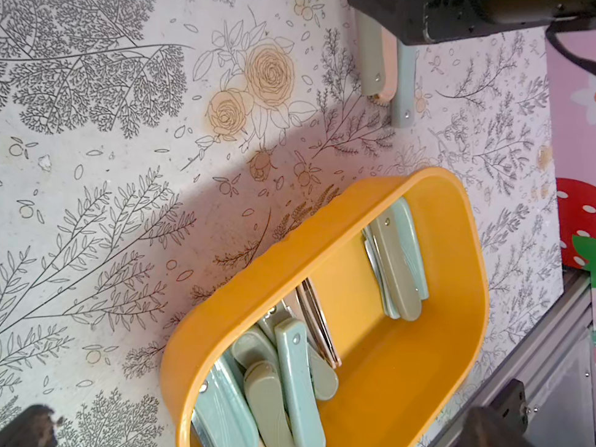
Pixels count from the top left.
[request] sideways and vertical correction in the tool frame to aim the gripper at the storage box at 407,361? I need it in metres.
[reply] right: 0.114, down: 0.180
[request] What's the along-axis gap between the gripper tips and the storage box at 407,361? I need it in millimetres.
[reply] 175
